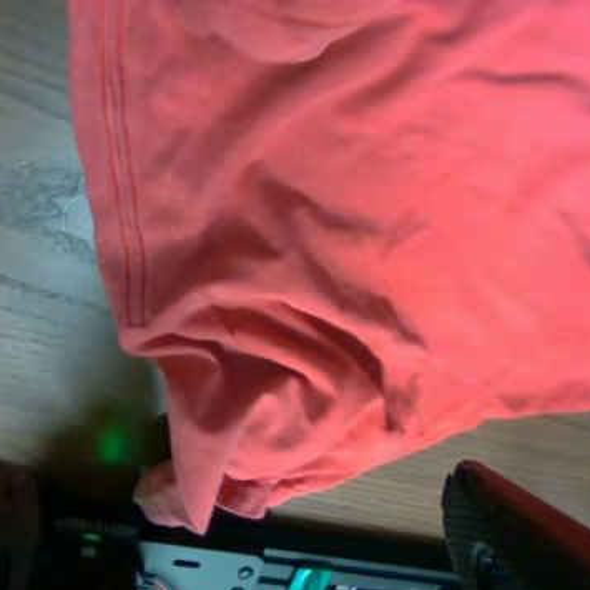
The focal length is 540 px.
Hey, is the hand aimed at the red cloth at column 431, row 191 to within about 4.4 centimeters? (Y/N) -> N
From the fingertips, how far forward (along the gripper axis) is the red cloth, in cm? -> About 16.1 centimeters
